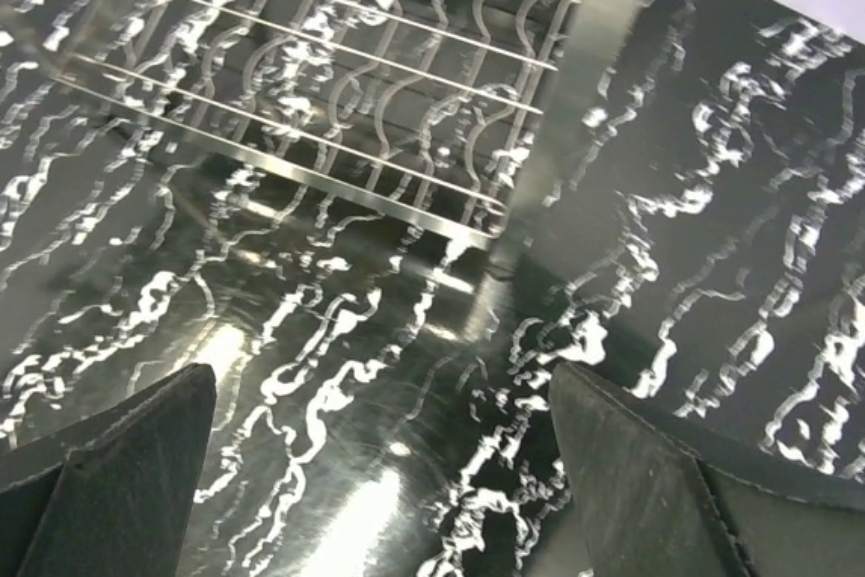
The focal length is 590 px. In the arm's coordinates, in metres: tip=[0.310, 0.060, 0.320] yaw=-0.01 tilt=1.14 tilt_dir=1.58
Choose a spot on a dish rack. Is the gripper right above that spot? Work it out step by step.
Dish rack: at (379, 68)
Going straight down, the gripper lands at: (404, 437)
Error right in the image ≈ -0.017 m
Error up in the image ≈ 0.318 m
Image right, in the arm's axes = (cos(yaw), sin(yaw)) = (cos(-0.01), sin(-0.01)) = (1.000, -0.010)
Image up, in the arm's axes = (-sin(yaw), cos(yaw)) = (0.010, 1.000)
Move = error right · image right + error up · image up = -0.017 · (1.000, -0.010) + 0.318 · (0.010, 1.000) = (-0.014, 0.318) m
New position = tip + move = (0.310, 0.060) + (-0.014, 0.318) = (0.296, 0.378) m
Length of the move = √((-0.014)² + 0.318²) = 0.318 m
Lined up (within 0.02 m)? 0.318 ≥ 0.02, so no
